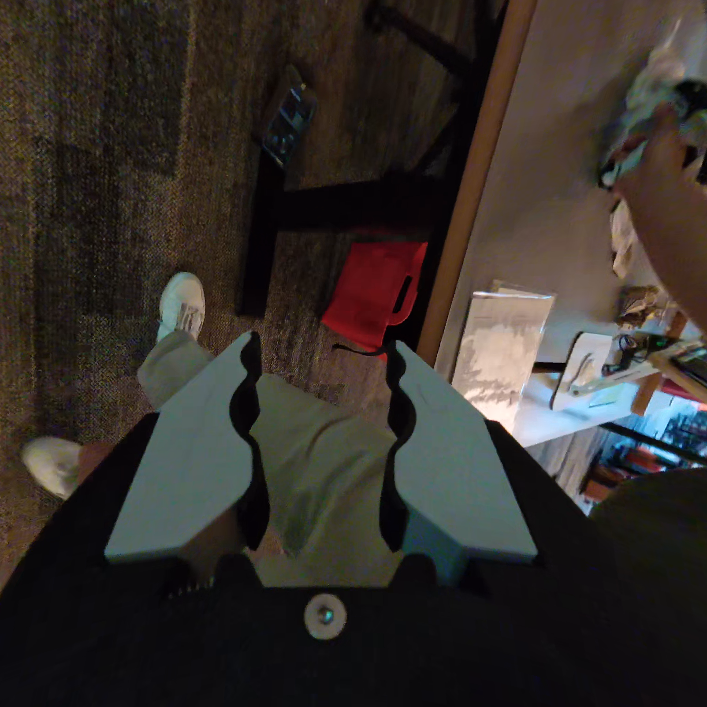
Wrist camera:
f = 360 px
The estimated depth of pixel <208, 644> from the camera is 1.7 inches.
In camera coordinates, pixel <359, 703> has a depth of 1.6 inches.
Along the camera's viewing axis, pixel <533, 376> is 25.5 inches out.
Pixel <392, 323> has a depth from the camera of 40.1 inches.
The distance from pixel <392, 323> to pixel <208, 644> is 38.9 inches.
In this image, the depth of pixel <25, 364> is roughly 27.9 inches.
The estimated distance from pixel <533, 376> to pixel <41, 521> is 45.2 inches.
